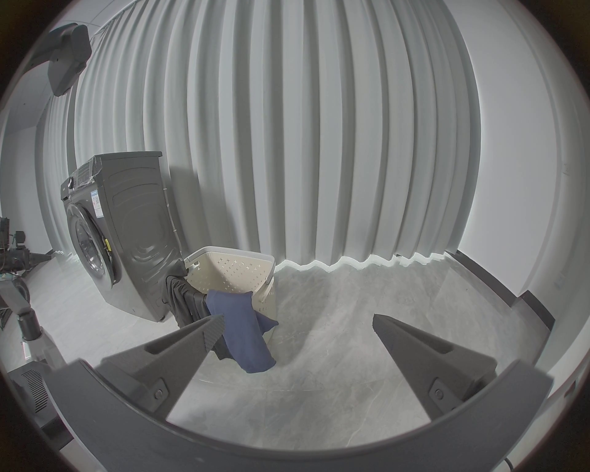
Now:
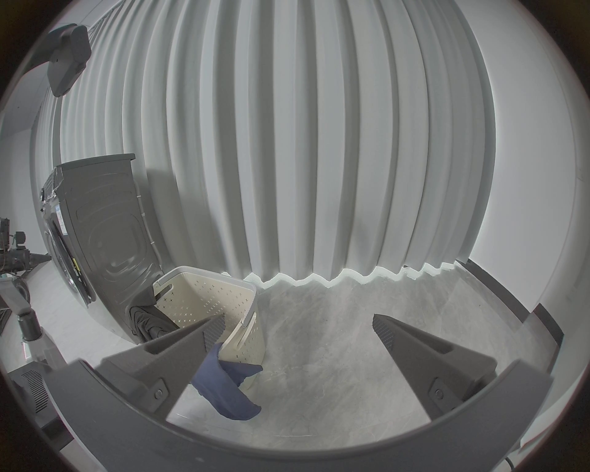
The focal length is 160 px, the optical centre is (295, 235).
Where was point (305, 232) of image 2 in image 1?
[309, 222]
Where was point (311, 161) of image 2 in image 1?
[314, 163]
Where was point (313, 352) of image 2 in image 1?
[317, 321]
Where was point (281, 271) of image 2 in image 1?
[286, 258]
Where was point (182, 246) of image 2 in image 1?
[198, 235]
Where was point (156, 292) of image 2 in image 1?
[186, 266]
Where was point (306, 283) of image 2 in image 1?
[309, 268]
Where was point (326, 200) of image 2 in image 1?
[326, 195]
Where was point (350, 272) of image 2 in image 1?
[347, 259]
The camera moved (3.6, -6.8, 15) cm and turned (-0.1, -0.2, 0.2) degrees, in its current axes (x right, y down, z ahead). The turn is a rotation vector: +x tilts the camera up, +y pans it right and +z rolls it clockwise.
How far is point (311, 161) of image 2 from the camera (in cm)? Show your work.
In image 1: (314, 163)
Lens distortion: small
With the camera's turn undone = (314, 163) rotated by (0.1, 0.2, -0.2) degrees = (314, 163)
Parallax in x = 314 - 311 = 3 px, too small to triangulate
Depth by eye ~ 71.6 cm
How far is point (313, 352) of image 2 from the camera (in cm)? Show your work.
In image 1: (317, 321)
Lens distortion: too large to triangulate
Depth by eye ~ 56.1 cm
